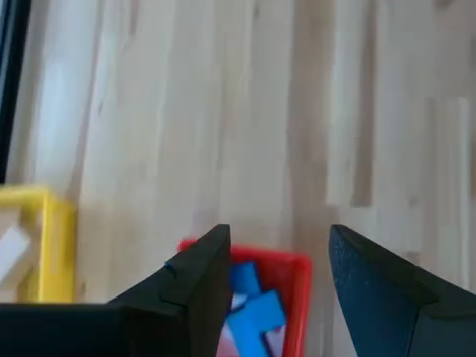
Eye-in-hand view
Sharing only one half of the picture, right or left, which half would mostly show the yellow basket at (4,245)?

left

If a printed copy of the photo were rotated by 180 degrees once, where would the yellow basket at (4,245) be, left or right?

right

